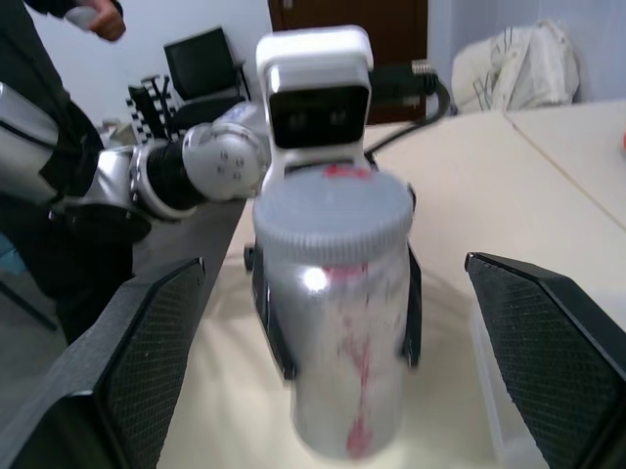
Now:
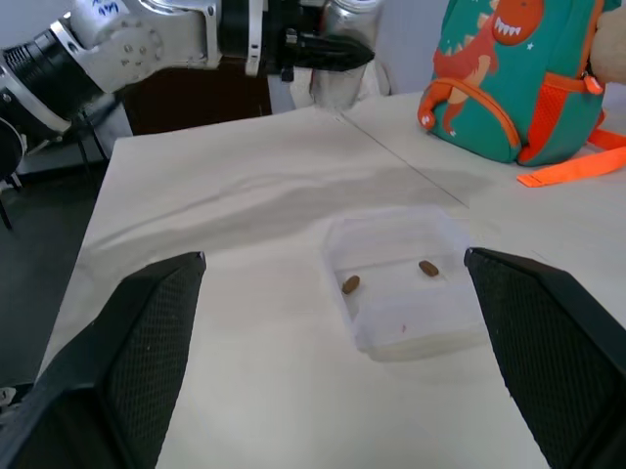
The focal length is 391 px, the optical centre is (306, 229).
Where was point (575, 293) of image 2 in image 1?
on the gripper
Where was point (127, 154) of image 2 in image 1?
hidden
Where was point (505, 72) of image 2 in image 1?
out of view
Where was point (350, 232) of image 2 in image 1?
hidden
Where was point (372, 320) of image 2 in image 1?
hidden
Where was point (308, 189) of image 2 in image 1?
[464, 222]
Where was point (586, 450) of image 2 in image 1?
on the gripper
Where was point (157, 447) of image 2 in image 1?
on the gripper
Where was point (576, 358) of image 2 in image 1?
on the gripper
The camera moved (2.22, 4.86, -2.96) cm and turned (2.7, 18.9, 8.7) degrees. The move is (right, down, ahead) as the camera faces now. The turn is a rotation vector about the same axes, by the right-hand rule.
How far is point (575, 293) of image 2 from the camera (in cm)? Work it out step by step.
In image 1: it moves with the camera, so can't triangulate
Estimated depth ≈ 7.0 cm
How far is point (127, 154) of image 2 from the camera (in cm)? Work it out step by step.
In image 1: hidden, so can't triangulate
Estimated depth ≈ 62.5 cm
